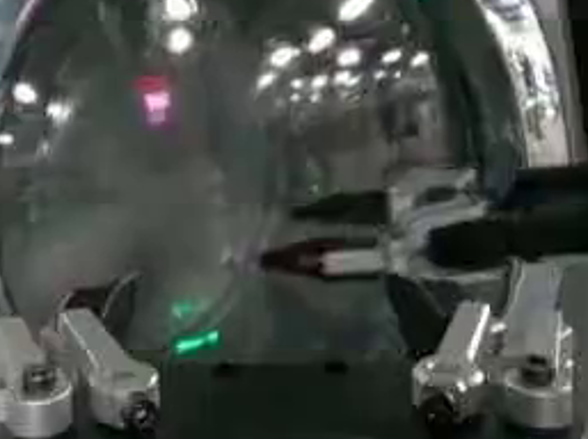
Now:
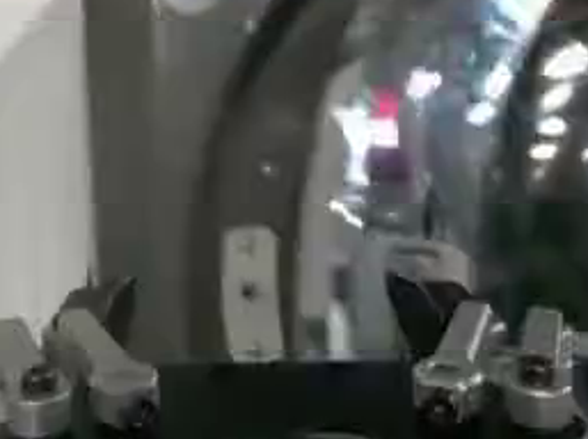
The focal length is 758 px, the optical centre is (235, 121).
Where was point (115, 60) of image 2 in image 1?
out of view
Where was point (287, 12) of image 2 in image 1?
out of view
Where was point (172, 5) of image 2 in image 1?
out of view
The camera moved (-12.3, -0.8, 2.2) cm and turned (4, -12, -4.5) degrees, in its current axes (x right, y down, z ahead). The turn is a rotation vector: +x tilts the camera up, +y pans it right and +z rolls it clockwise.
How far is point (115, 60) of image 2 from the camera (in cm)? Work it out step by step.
Same point in image 1: out of view, so can't triangulate
Depth by eye ~ 47.8 cm
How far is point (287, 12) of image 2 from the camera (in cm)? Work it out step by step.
Same point in image 1: out of view, so can't triangulate
Depth by eye ~ 47.3 cm
